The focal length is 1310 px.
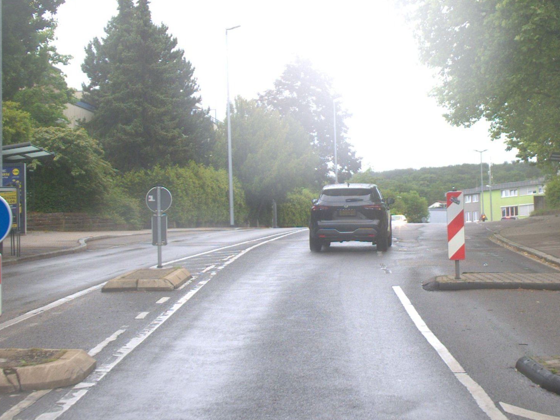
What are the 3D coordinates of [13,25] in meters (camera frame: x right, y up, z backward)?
(-6.59, 4.55, -32.47)

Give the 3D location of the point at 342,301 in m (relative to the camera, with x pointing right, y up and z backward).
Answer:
(0.82, -1.17, -17.06)

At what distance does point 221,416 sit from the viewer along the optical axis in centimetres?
888

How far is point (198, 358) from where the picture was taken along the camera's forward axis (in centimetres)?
1166

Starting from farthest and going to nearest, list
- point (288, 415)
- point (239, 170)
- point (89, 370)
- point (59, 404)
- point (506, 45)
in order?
1. point (239, 170)
2. point (506, 45)
3. point (89, 370)
4. point (59, 404)
5. point (288, 415)

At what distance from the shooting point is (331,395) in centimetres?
977

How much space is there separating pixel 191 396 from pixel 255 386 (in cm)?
63

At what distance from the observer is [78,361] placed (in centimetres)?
1028

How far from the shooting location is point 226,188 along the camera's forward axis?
71997 millimetres

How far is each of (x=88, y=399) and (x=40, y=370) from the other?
69 cm

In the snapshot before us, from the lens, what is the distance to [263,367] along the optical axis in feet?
36.4

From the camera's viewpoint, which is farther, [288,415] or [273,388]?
[273,388]

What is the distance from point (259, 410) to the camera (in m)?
9.06

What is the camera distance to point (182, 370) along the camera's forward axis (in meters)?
10.2

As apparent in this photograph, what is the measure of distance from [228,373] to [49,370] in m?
1.43

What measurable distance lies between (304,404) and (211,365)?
4.81 feet

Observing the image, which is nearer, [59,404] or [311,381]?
[59,404]

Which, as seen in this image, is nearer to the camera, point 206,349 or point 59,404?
point 59,404

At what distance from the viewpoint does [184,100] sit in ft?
216

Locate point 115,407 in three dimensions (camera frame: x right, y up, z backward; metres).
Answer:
(-1.26, -1.50, -10.09)

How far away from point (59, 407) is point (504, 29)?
35.7m

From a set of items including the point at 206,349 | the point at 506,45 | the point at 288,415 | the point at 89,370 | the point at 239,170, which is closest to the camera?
the point at 288,415

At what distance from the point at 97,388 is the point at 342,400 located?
1.99 m
